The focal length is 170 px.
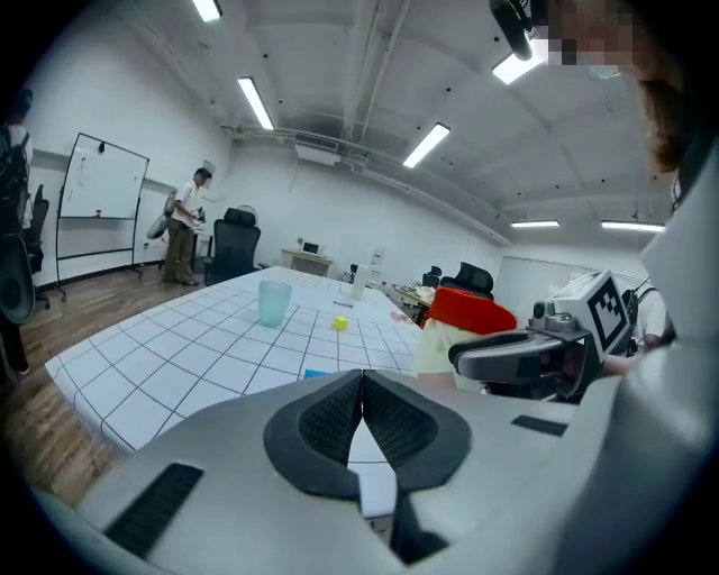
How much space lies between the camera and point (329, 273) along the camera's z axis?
13.318 ft

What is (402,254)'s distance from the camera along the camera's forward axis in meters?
4.23

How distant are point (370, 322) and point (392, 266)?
3.78 metres

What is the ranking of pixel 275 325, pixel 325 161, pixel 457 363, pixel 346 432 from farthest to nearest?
1. pixel 325 161
2. pixel 275 325
3. pixel 457 363
4. pixel 346 432

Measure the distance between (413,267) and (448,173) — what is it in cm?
270.9

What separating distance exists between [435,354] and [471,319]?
0.313 feet

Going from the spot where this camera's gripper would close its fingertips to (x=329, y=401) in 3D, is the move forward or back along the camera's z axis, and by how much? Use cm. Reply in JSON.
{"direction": "back", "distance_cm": 3.9}

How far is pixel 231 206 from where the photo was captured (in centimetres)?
337.6

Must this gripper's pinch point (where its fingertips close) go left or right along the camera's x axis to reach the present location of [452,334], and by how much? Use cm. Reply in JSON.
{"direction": "right", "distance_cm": 15.3}

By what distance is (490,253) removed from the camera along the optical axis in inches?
182.67

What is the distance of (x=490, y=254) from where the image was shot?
15.244 feet

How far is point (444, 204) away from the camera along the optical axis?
11.886ft

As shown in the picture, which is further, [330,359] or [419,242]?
[419,242]

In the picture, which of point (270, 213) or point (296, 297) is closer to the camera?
point (296, 297)

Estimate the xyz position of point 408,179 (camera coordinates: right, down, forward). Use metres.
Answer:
(1.176, -2.704, 3.739)

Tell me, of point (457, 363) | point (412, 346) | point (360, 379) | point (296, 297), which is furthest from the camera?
point (296, 297)

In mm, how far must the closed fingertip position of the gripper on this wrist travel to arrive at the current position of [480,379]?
109

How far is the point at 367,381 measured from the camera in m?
0.10

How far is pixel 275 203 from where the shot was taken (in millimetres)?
3588

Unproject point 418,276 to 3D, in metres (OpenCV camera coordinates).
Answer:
(1.526, -0.271, 4.382)

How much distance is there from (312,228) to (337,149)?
1841 mm

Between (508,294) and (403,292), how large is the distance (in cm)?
440.8

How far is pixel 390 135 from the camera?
9.235ft

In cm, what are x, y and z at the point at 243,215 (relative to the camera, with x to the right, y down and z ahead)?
(-132.5, -81.0, 159.5)

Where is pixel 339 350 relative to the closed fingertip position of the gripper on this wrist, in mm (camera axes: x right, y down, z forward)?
(-57, 93, 261)

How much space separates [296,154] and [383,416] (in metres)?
5.07

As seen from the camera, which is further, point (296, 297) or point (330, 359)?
point (296, 297)
